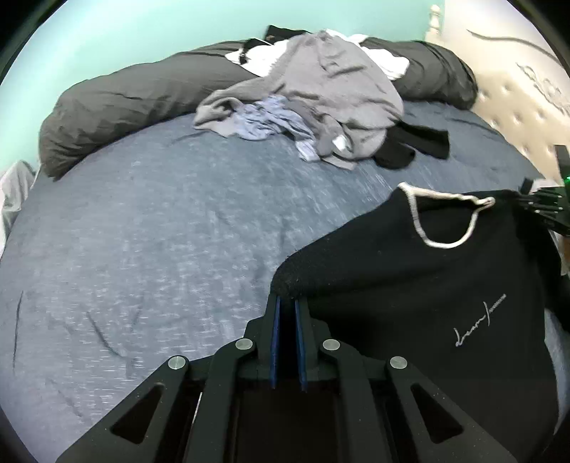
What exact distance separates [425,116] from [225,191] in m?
0.691

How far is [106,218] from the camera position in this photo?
284 mm

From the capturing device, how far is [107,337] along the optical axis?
17.8 cm

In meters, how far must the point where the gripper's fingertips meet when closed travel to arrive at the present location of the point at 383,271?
0.074

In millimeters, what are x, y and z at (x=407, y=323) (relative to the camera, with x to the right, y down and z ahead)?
(99, 65, 151)

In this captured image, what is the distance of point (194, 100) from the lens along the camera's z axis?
448 millimetres

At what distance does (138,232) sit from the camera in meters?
0.266

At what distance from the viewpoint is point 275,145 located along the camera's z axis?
15.20 inches

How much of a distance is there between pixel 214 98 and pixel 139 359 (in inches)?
21.23

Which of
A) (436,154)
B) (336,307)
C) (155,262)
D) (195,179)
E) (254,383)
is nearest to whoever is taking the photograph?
(254,383)

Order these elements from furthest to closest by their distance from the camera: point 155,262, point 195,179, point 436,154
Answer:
point 436,154, point 195,179, point 155,262

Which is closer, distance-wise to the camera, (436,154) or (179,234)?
(179,234)

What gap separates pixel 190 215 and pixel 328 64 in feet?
1.607

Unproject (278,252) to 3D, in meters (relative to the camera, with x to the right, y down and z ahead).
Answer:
(-0.008, 0.010, 0.251)

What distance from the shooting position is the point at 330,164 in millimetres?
356

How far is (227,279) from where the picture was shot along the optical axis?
230 mm

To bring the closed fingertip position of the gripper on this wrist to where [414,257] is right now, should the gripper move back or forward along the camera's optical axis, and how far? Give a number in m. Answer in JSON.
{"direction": "forward", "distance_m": 0.032}

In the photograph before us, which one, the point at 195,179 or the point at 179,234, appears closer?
the point at 179,234

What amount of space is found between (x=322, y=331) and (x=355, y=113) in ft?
1.539

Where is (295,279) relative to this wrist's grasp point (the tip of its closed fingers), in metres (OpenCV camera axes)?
(0.006, -0.014, -0.005)

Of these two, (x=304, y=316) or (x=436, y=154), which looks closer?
(x=304, y=316)

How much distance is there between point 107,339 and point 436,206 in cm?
40.6

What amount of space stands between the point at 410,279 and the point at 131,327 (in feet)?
0.929

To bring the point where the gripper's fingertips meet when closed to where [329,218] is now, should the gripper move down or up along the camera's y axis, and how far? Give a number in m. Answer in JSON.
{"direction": "up", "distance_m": 0.068}

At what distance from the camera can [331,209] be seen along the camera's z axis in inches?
11.51

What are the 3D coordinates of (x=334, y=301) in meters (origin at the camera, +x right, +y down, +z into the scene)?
(0.031, 0.036, 0.133)

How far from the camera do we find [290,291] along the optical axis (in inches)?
4.79
